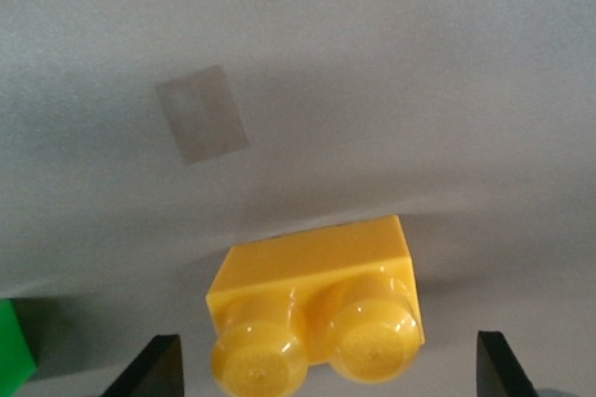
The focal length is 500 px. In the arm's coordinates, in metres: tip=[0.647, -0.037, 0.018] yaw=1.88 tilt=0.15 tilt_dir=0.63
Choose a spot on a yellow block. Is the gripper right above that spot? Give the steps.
Yellow block: at (317, 312)
Spot straight below the gripper: (331, 342)
Offset right in the picture ~ -0.004 m
Offset up in the picture ~ 0.013 m
Picture right, in the arm's axes = (cos(yaw), sin(yaw)) = (cos(1.88), sin(1.88)) = (-0.304, 0.953)
Picture up, in the arm's axes = (-sin(yaw), cos(yaw)) = (-0.953, -0.304)
Move = offset right * picture right + offset up * picture up = -0.004 * (-0.304, 0.953) + 0.013 * (-0.953, -0.304) = (-0.011, -0.008) m
Target = tip + move = (0.647, -0.037) + (-0.011, -0.008) = (0.636, -0.045) m
Length of the move = sqrt((-0.011)**2 + (-0.008)**2) = 0.014 m
Lined up (within 0.02 m)? 0.014 < 0.02, so yes
